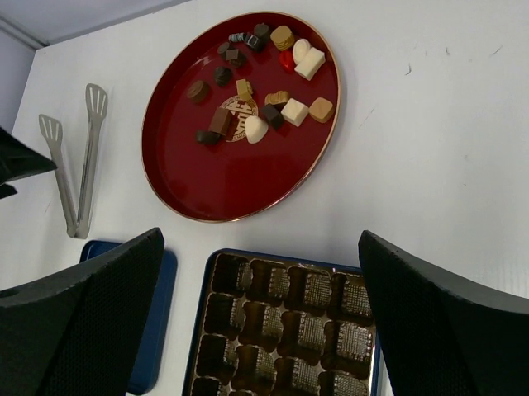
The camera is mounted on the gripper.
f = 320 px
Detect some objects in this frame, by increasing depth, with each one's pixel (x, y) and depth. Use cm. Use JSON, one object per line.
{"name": "brown plastic chocolate tray", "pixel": [266, 325], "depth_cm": 35.8}
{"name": "tan caramel chocolate", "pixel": [321, 110], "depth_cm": 38.3}
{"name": "white chocolate", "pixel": [294, 111], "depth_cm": 39.3}
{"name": "dark brown chocolate", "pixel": [274, 117], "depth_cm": 39.4}
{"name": "white chocolate", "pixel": [314, 58], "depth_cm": 39.9}
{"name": "tan caramel chocolate", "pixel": [278, 99], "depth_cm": 40.3}
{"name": "white chocolate", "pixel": [255, 128], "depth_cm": 41.1}
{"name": "white chocolate", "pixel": [302, 47], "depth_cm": 41.2}
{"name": "tan caramel chocolate", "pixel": [283, 37], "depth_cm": 42.3}
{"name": "red heart candy", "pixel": [286, 58], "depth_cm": 42.5}
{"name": "red round tray", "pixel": [235, 179], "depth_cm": 42.5}
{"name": "dark brown chocolate", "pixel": [221, 119], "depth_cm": 43.6}
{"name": "dark brown chocolate", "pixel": [207, 138], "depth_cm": 43.8}
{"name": "dark brown chocolate", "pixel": [252, 41], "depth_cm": 44.5}
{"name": "dark brown chocolate", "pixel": [261, 30], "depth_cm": 44.5}
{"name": "dark brown chocolate", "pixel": [235, 57], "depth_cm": 44.6}
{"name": "dark brown chocolate", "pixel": [222, 75], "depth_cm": 45.9}
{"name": "dark brown chocolate", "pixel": [222, 49], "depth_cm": 46.7}
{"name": "dark brown chocolate", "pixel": [199, 89], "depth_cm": 47.1}
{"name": "metal tongs", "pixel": [78, 226], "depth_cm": 53.7}

